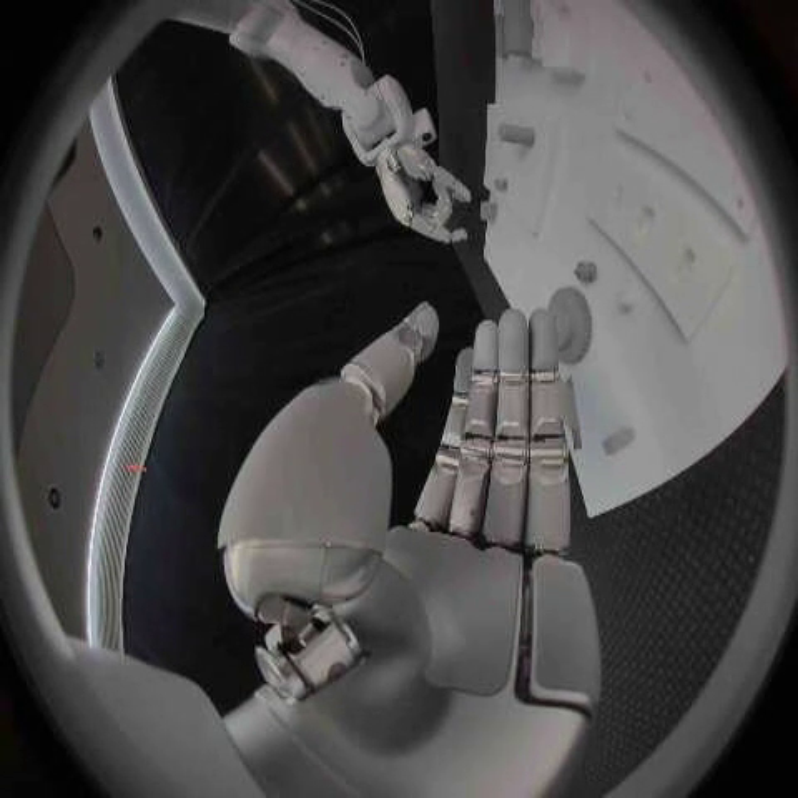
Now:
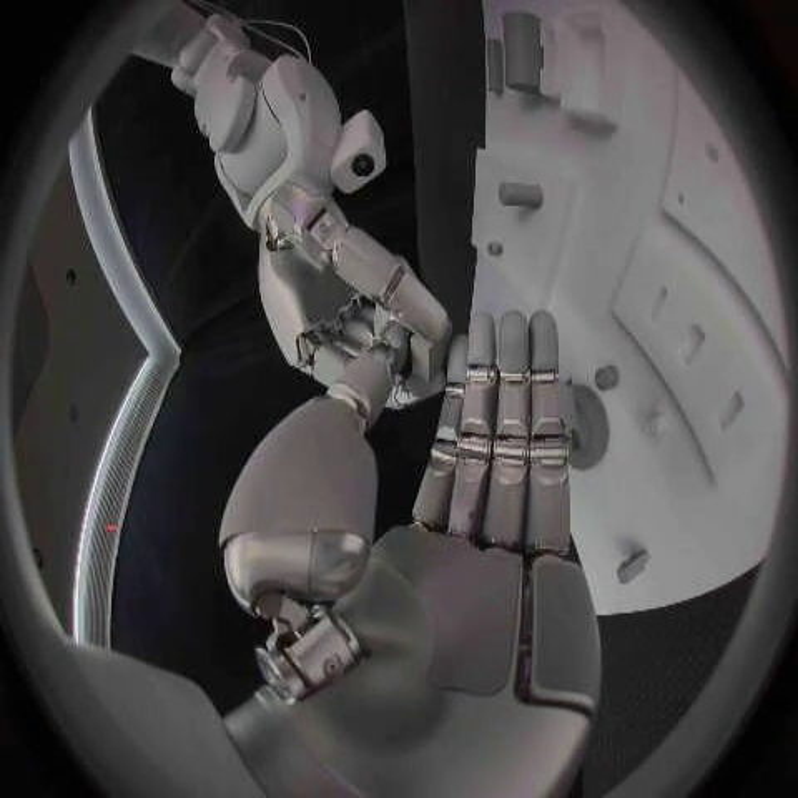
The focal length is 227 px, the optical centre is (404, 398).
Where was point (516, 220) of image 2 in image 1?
[516, 157]
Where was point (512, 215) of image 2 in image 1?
[514, 153]
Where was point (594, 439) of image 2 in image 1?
[580, 332]
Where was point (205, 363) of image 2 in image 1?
[231, 312]
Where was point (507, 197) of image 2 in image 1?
[503, 135]
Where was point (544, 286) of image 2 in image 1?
[538, 210]
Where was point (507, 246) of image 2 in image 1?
[511, 181]
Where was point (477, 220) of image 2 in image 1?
[488, 163]
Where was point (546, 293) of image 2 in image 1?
[540, 215]
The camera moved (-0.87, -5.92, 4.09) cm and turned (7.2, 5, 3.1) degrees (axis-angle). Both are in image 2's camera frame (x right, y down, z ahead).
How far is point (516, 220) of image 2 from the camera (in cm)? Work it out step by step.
Same point in image 1: (516, 157)
Lens distortion: too large to triangulate
Depth by eye ~ 17.0 cm
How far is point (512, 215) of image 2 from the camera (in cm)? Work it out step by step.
Same point in image 1: (514, 153)
Lens distortion: too large to triangulate
Depth by eye ~ 17.2 cm
